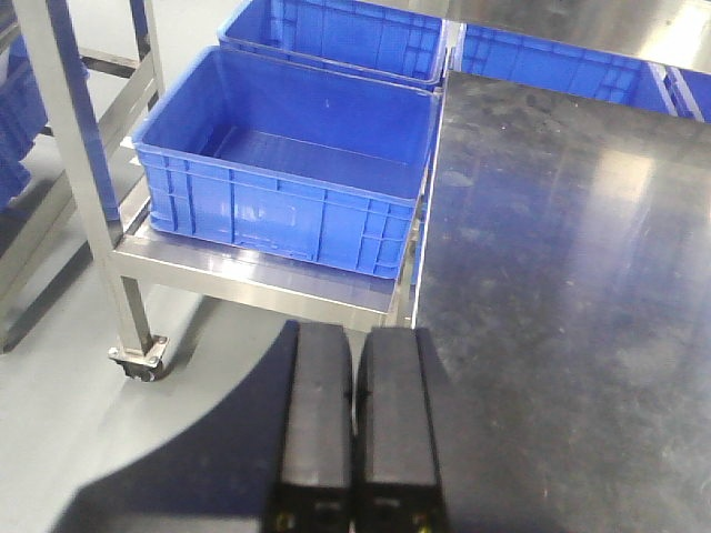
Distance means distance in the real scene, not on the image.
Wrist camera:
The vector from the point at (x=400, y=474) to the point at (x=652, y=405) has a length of twenty-eight centimetres.
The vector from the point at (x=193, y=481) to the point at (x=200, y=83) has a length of ninety-nine centimetres.
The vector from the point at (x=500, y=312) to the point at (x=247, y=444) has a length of twenty-eight centimetres.
